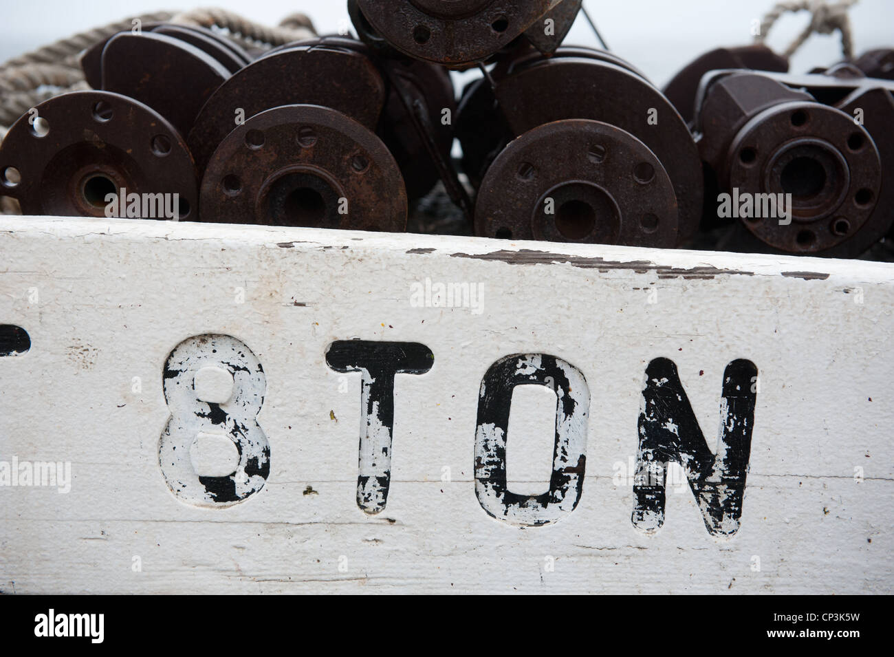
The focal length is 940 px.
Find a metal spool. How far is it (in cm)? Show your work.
Pixel: (584, 101)
Endpoints: (467, 90), (697, 151)
Size in the image = √((697 − 467)² + (151 − 90)²) = 238 px
Real size ≈ 20.0 cm
Depth = focal length × real size / size in the image = 940 × 20.0 / 238 = 79.0 cm
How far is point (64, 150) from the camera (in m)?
0.77
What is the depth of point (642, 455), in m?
0.70
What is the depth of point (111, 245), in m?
0.68
